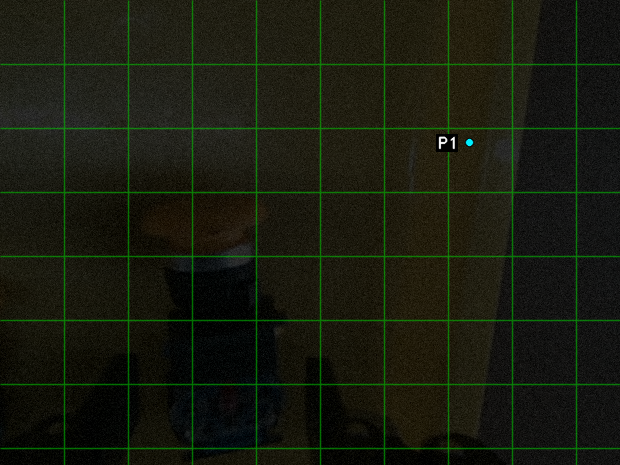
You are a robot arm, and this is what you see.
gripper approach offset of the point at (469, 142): 3.0 centimetres
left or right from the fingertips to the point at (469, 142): right
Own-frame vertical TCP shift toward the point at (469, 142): up
